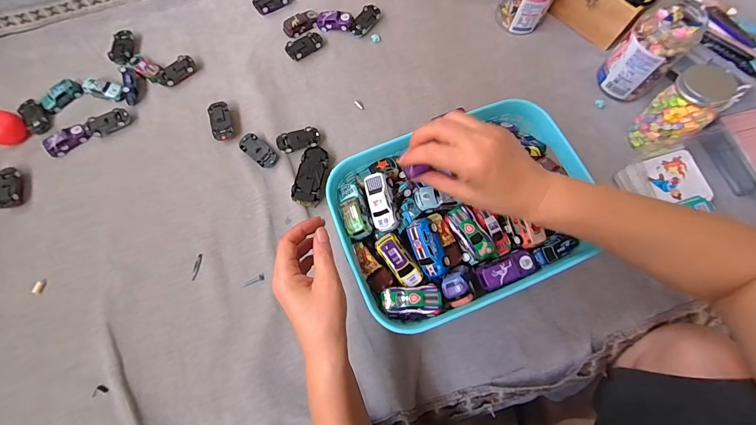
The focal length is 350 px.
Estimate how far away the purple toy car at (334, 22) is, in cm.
61.3
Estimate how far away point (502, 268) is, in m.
0.37
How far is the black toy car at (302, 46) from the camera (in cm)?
60.2
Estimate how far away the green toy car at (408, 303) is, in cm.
36.2
